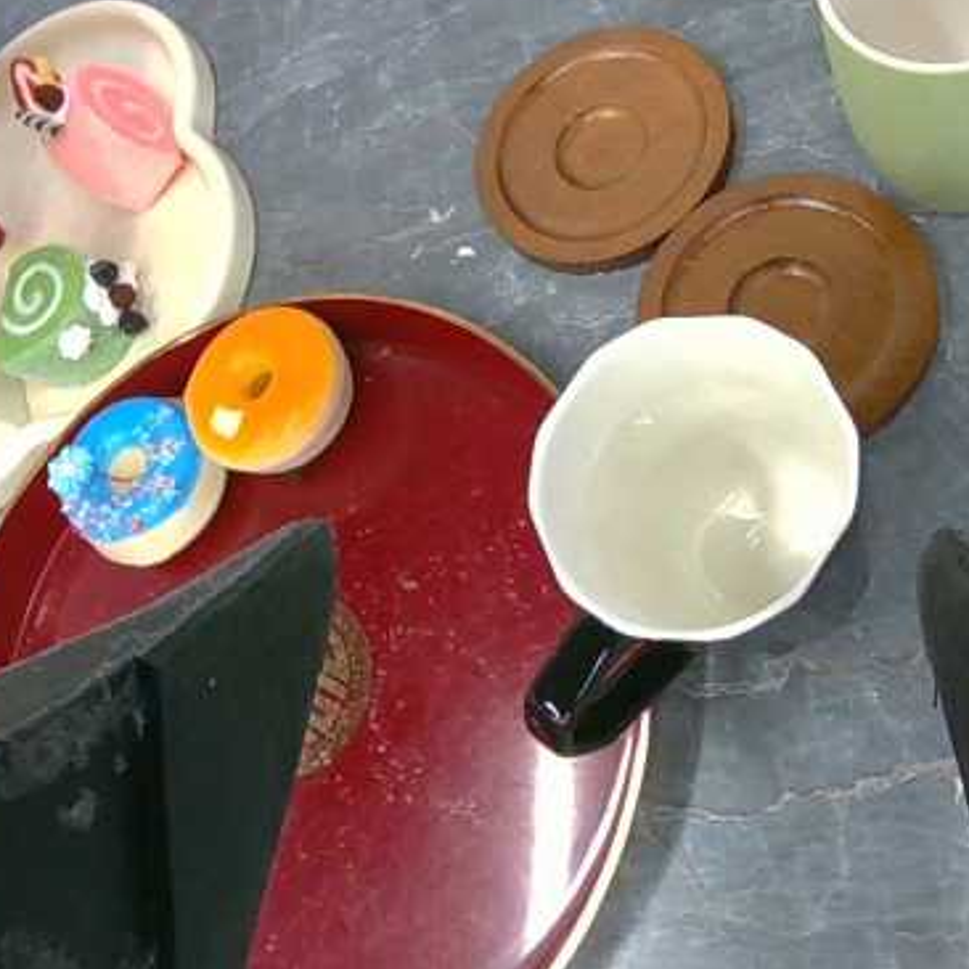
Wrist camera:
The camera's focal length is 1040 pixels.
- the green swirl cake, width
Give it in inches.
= 2.4
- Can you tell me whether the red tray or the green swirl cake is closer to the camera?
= red tray
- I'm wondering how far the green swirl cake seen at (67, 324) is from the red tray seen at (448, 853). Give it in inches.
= 10.9
